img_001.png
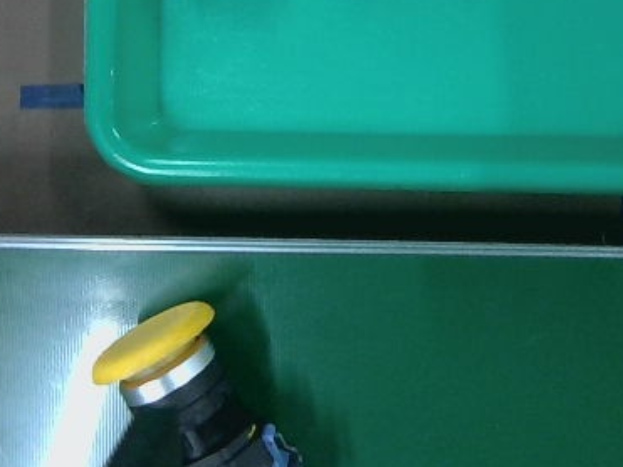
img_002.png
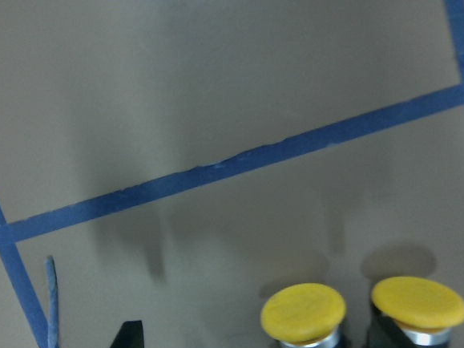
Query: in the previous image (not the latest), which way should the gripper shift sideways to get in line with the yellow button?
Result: Left.
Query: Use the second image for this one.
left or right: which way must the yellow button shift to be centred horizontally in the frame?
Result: Left.
